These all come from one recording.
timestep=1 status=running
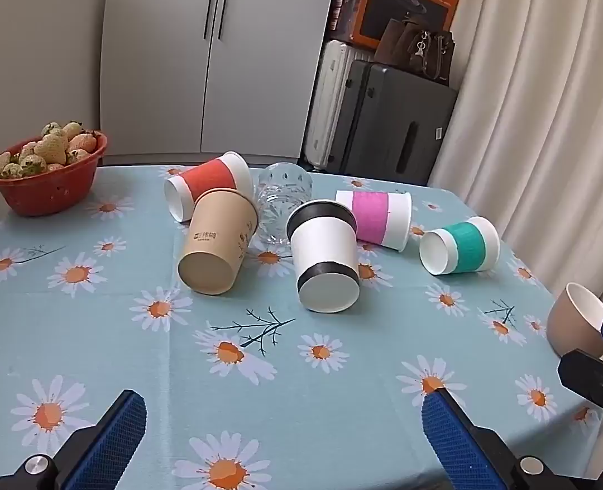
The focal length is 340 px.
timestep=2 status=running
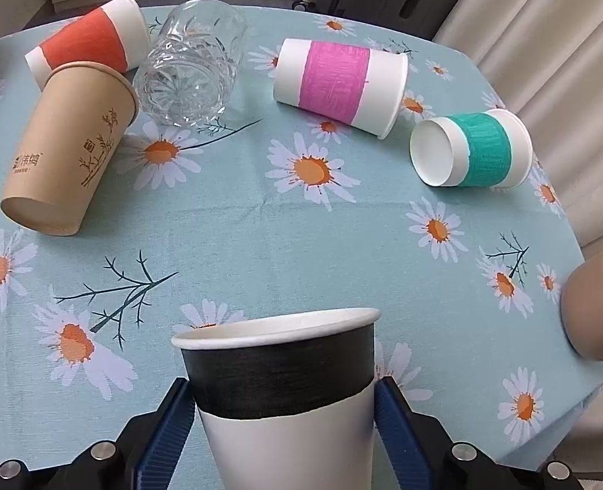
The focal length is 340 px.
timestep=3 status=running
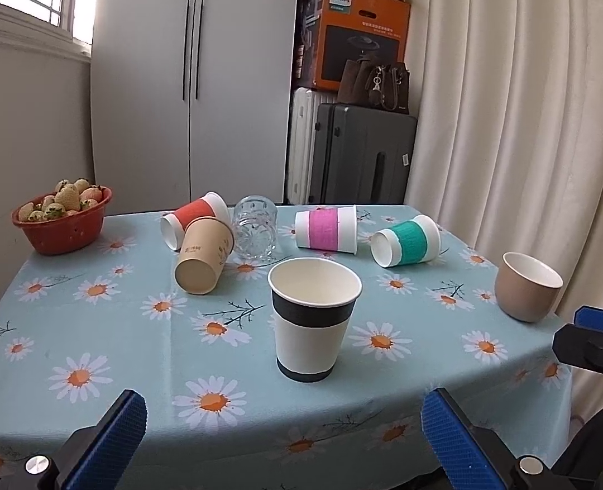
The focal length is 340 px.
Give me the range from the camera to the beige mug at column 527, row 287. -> Looks like 38 cm.
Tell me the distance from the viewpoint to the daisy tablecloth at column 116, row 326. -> Close to 33 cm.
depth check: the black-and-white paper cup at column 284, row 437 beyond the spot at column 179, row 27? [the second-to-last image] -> no
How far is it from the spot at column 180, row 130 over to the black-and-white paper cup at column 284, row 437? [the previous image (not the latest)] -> 22 cm
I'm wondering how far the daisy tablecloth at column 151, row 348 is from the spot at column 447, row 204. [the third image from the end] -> Straight line: 58 cm.
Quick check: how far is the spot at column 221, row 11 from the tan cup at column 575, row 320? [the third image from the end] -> About 161 cm.
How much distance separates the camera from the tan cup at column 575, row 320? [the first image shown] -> Looks like 30 cm.
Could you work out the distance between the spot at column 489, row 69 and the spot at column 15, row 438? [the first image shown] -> roughly 149 cm
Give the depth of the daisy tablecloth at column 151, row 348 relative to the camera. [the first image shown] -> Roughly 24 cm from the viewpoint.
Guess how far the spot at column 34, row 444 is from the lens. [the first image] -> The spot at column 34, row 444 sits about 15 cm away.
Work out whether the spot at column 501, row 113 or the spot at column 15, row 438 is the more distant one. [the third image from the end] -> Farther: the spot at column 501, row 113
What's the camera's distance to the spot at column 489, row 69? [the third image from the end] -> Around 103 cm.
